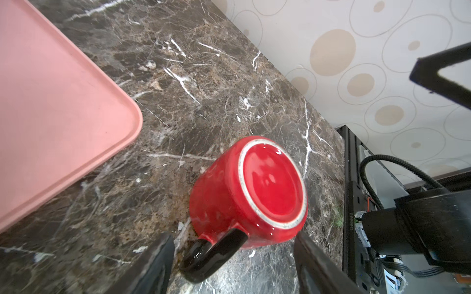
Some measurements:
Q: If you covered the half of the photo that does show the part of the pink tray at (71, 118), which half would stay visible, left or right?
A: right
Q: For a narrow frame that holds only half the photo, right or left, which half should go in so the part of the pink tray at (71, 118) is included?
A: left
